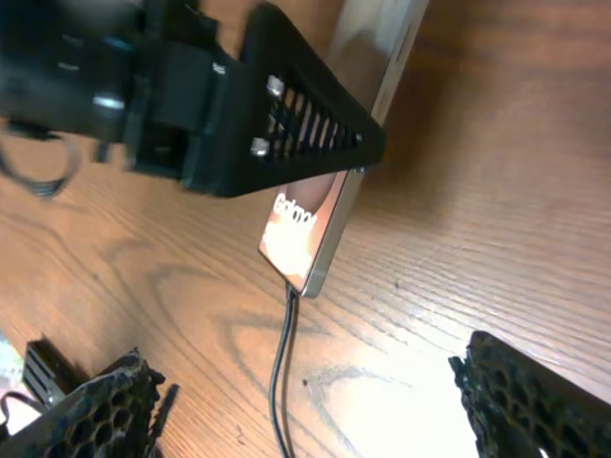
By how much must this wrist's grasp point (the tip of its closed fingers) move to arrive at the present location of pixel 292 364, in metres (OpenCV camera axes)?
(-0.007, 0.064, 0.205)

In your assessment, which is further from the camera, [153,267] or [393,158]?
[153,267]

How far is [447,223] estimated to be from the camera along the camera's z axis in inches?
9.30

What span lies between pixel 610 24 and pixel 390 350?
0.659ft

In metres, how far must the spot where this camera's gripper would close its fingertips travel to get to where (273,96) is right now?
0.096

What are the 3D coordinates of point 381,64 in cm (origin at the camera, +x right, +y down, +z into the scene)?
(3.5, -7.7, 19.4)

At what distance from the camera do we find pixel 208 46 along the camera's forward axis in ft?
0.452

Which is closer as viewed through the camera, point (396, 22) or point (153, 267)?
point (396, 22)

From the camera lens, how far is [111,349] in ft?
1.488

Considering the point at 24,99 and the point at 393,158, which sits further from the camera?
the point at 393,158

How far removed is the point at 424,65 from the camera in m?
0.246

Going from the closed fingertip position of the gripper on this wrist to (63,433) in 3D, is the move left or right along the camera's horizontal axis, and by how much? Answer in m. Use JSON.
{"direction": "left", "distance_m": 0.035}

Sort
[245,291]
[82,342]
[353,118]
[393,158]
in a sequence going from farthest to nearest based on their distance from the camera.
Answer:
[82,342]
[245,291]
[393,158]
[353,118]

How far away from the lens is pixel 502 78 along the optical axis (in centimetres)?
22.1

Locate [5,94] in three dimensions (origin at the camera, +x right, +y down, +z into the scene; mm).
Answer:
(-101, -45, 135)

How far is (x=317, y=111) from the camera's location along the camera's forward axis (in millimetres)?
160

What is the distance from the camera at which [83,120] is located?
0.468 ft

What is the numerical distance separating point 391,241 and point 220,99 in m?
0.152

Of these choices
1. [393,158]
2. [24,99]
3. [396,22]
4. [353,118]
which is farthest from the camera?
[393,158]

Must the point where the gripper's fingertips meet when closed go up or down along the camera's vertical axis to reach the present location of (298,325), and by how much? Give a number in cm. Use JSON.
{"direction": "down", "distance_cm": 3.5}

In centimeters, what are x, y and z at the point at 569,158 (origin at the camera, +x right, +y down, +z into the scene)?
(12.7, -3.4, 20.2)

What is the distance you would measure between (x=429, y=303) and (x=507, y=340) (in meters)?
0.044

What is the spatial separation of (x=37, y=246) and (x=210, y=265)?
384 millimetres

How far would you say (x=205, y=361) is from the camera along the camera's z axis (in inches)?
14.10

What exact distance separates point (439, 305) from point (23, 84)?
0.722 feet

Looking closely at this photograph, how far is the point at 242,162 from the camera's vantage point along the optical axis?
146 mm

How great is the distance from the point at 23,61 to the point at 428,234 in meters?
0.206
